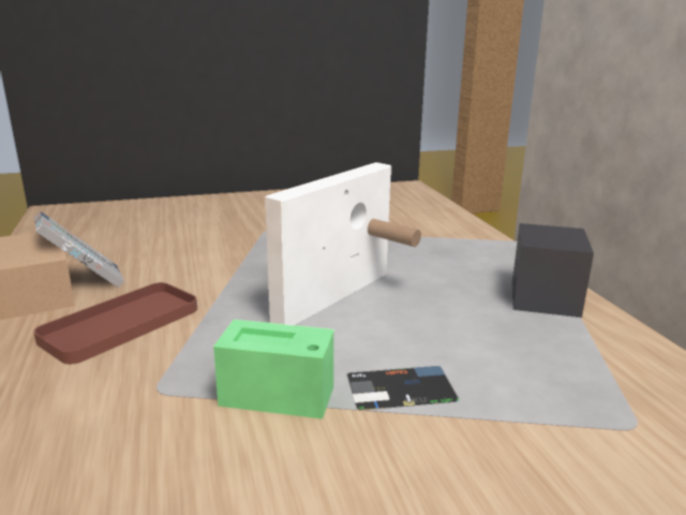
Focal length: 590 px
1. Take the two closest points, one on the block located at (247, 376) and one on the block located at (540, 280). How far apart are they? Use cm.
24.1 cm
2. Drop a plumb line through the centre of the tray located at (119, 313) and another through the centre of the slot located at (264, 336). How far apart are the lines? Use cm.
20.3 cm
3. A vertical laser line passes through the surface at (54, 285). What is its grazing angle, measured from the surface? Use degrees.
0°
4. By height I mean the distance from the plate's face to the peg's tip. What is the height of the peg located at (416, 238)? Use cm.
5.9 cm
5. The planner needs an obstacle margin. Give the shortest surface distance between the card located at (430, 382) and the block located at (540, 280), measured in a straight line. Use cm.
14.9 cm
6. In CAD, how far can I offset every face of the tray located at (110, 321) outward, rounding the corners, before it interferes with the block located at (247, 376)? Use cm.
12.5 cm
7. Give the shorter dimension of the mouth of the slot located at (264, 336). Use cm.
2.2 cm
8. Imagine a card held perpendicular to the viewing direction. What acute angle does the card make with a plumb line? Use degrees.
22°
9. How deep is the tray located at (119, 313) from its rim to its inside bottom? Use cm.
1.1 cm
